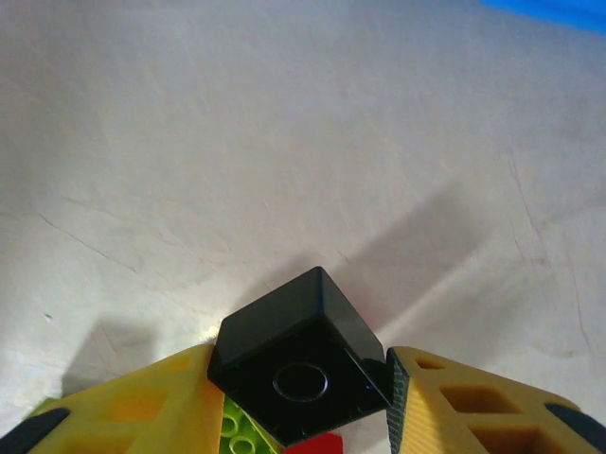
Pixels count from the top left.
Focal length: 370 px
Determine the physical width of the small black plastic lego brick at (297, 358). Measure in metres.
0.039 m wide.
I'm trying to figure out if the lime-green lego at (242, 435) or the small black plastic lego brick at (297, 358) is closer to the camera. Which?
That would be the small black plastic lego brick.
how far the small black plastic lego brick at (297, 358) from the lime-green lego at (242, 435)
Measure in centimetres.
That's roughly 13.9 cm.
